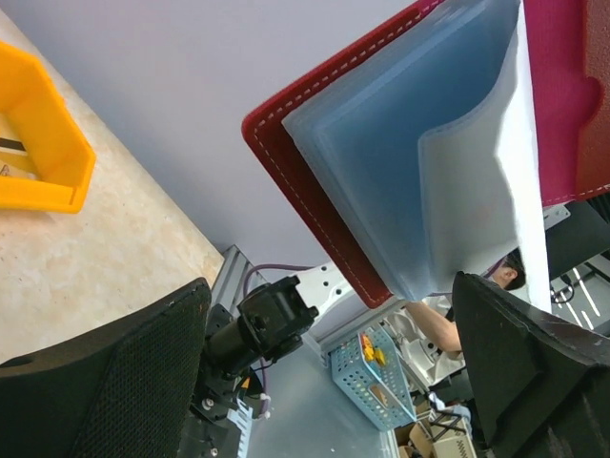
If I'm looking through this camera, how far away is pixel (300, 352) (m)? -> Approximately 0.808 m.
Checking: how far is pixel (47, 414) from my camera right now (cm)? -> Approximately 6.5 cm.
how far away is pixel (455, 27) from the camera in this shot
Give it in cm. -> Approximately 11.0 cm.
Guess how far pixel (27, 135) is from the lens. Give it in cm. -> Approximately 47.9 cm.
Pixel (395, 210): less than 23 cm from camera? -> Yes.
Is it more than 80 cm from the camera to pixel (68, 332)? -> No.
